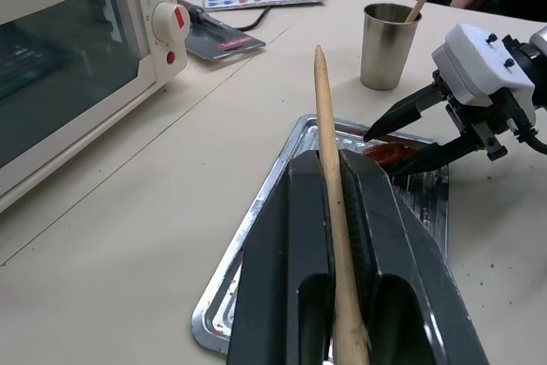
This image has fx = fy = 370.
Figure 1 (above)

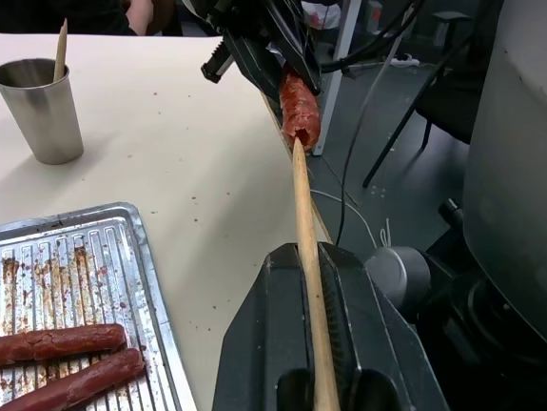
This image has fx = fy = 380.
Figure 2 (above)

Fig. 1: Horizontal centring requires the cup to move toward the left.
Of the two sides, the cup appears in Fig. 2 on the left.
